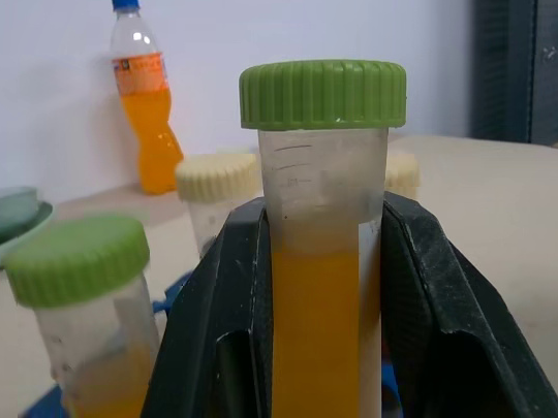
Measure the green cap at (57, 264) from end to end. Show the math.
Real size: about 4.0 cm
Edge pixels: (8, 277), (147, 243)
Size in the image = sqrt((147 - 8)^2 + (277 - 243)^2) = 143 px
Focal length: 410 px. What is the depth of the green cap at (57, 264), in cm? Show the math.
Distance from the camera = focal length * real size / size in the image = 410 * 4.0 / 143 = 11.5 cm
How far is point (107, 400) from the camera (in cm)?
12.8
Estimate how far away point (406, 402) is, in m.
0.067
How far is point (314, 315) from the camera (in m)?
0.084
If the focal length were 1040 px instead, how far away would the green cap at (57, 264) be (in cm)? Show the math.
Distance from the camera = focal length * real size / size in the image = 1040 * 4.0 / 143 = 29.1 cm
